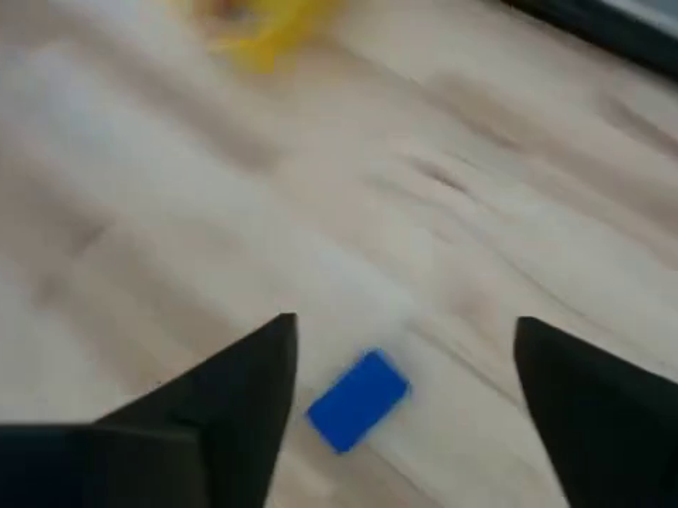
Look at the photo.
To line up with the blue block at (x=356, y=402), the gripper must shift left.
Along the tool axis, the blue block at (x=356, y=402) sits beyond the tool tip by 140 millimeters.
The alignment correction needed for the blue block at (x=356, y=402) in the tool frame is 15 millimeters to the left and 131 millimeters down.
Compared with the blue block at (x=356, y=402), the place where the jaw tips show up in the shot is higher.
